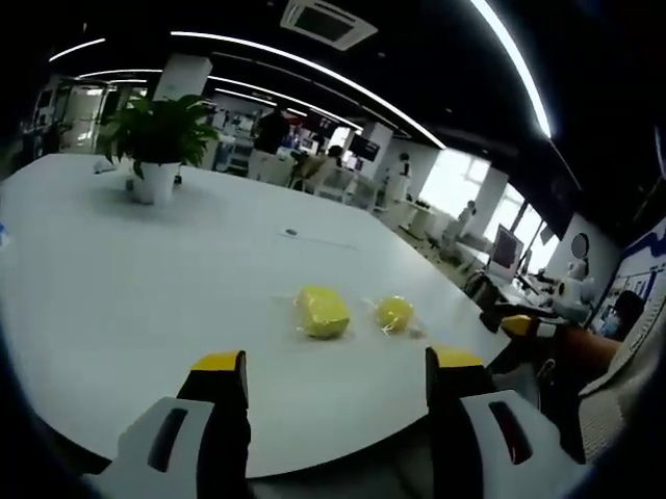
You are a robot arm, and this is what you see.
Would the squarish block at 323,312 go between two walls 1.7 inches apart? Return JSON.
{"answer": false}
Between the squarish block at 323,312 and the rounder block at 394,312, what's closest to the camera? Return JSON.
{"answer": "squarish block"}
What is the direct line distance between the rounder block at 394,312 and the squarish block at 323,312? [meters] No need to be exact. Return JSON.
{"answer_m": 0.17}
